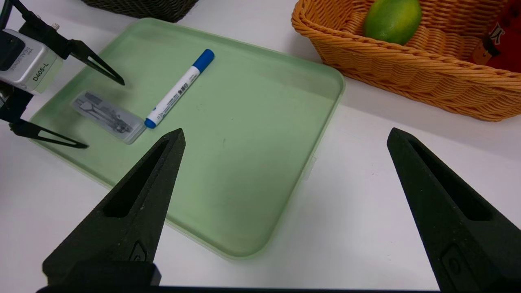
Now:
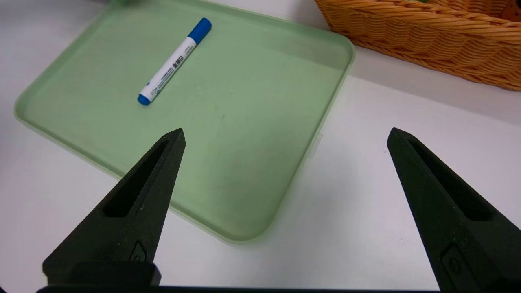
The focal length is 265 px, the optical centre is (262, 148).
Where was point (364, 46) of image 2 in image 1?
[354, 77]
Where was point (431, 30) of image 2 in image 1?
[411, 68]
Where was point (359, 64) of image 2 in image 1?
[349, 94]
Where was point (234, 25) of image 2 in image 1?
[235, 55]
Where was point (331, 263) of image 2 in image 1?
[324, 279]
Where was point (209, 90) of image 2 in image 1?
[211, 115]
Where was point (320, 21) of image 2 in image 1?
[314, 55]
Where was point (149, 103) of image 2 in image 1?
[155, 126]
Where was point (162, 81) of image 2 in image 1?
[167, 106]
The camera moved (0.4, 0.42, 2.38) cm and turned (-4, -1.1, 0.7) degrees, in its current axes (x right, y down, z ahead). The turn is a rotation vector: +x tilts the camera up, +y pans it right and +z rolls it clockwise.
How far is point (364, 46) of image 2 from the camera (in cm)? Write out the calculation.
Same point in image 1: (354, 77)
Lens distortion: small
Without the rotation = (354, 77) rotated by (4, 1.1, -0.7) degrees = (361, 55)
Disparity in y = 55 − 46 = 9 px, too small to triangulate
Estimated depth ≈ 31.7 cm
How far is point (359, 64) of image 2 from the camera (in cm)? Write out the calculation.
Same point in image 1: (349, 94)
Lens distortion: small
Without the rotation = (349, 94) rotated by (4, 1.1, -0.7) degrees = (355, 73)
Disparity in y = 73 − 64 = 9 px, too small to triangulate
Estimated depth ≈ 31.1 cm
